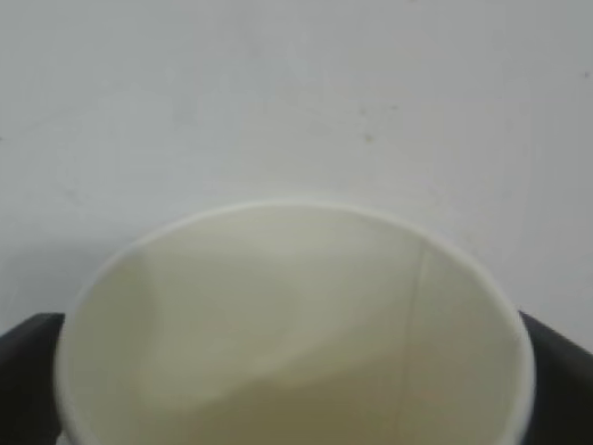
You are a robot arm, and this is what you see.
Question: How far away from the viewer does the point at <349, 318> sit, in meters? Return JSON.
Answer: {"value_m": 0.141}

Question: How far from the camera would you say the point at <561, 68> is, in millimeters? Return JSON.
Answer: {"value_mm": 166}

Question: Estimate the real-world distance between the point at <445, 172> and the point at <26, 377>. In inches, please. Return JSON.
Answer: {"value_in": 5.1}

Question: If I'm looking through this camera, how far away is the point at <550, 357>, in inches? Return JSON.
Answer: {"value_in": 3.9}

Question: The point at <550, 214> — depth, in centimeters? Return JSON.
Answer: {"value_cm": 18.6}

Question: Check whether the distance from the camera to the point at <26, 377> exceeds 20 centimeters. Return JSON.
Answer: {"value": false}

